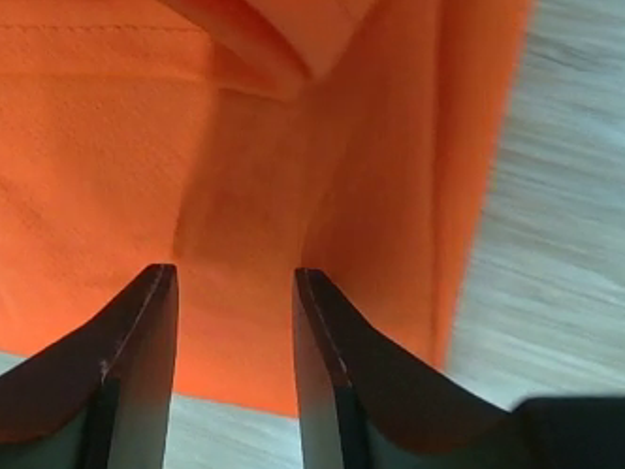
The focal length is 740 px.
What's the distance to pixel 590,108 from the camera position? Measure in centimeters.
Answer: That's 13.6 cm.
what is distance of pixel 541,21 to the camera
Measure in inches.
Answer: Pixel 541,21 sits about 5.1 in away.
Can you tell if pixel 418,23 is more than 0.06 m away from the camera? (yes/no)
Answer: Yes
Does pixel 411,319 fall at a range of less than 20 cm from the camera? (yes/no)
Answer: Yes
